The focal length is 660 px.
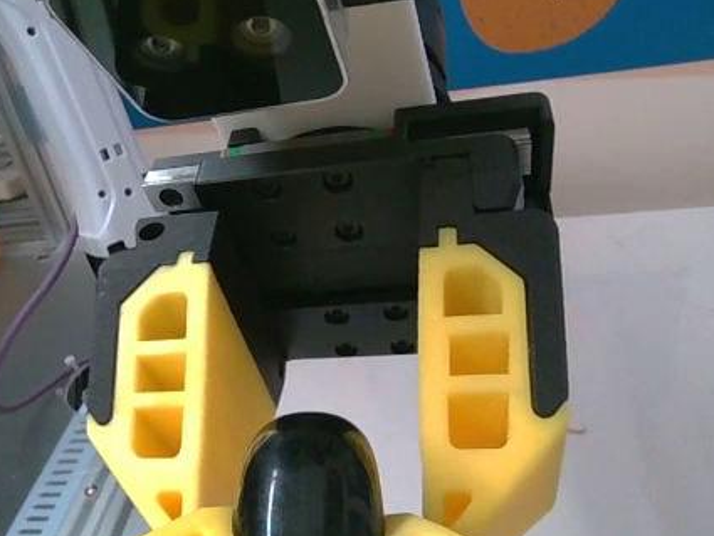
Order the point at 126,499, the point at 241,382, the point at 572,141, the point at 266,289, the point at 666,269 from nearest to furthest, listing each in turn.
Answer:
the point at 241,382 < the point at 266,289 < the point at 126,499 < the point at 666,269 < the point at 572,141

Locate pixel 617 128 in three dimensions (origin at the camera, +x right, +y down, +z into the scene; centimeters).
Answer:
(28.2, -15.0, 75.1)

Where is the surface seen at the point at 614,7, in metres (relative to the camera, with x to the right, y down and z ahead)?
(0.252, -0.256, 0.687)

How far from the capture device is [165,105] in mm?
124

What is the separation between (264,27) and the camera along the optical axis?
108 millimetres

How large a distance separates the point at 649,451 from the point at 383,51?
15.52 inches

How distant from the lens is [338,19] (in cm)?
11.4

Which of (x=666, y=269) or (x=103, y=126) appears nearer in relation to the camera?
(x=103, y=126)

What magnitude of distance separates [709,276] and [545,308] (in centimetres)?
56.0

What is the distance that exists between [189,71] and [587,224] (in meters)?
0.653

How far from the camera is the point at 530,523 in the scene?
0.376 ft

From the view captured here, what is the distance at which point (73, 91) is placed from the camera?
42.0 cm

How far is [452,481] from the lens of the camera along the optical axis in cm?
11.0

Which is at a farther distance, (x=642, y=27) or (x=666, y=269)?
(x=642, y=27)

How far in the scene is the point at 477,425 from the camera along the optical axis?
11.8cm

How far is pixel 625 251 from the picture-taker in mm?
658

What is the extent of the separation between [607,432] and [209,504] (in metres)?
0.404

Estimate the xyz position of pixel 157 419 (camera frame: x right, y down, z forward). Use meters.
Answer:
(-0.039, 0.030, 0.125)

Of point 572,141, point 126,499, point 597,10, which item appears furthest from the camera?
point 572,141

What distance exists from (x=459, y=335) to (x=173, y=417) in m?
0.057

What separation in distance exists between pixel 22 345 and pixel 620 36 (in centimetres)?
68.1

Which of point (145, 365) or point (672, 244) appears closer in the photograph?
point (145, 365)

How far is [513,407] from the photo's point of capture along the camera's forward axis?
4.48 inches
